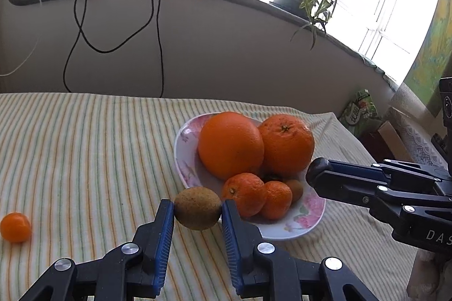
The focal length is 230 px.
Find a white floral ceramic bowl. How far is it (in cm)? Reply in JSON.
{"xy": [182, 157], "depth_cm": 20.9}
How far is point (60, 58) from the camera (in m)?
0.393
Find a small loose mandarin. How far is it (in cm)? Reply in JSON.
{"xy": [15, 227], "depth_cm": 12.1}
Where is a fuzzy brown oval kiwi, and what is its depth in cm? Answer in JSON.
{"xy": [198, 208], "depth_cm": 11.3}
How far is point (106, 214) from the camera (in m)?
0.174
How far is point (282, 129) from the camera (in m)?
0.227
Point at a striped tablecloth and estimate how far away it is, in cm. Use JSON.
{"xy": [74, 139], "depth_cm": 22.2}
